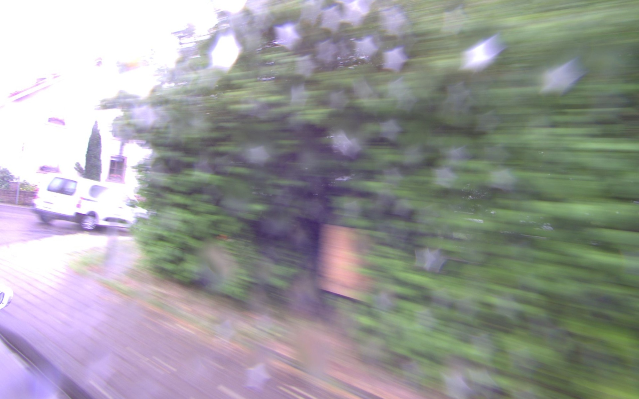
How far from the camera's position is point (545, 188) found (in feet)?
7.36

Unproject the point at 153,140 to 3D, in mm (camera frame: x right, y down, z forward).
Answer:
(-2032, -797, 3982)

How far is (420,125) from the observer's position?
2691 millimetres

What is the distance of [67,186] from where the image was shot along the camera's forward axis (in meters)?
11.2

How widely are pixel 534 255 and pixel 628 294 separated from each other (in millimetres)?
500

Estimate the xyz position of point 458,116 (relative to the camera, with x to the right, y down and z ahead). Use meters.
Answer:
(0.99, -0.64, 2.37)

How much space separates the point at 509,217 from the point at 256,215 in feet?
8.09

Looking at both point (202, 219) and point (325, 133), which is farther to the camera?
point (202, 219)

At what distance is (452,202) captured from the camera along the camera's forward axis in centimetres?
263

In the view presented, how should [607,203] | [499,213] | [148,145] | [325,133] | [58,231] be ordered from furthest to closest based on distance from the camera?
[58,231] > [148,145] > [325,133] > [499,213] > [607,203]

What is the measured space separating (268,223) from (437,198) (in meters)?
2.64

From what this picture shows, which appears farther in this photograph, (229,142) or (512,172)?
(229,142)

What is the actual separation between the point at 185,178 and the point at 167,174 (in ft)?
2.41

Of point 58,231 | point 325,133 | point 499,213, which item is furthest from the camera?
point 58,231

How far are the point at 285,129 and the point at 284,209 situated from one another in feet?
2.85

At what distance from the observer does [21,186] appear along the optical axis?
1780 centimetres

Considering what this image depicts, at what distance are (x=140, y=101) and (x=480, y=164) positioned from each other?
329cm

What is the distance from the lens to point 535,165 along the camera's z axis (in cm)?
245

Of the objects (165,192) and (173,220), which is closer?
(173,220)

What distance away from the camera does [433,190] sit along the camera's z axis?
279 cm

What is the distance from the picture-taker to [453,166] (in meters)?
2.85

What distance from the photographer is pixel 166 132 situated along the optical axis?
3.80 m

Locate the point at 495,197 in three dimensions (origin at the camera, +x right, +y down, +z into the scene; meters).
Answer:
(1.38, -0.08, 2.59)
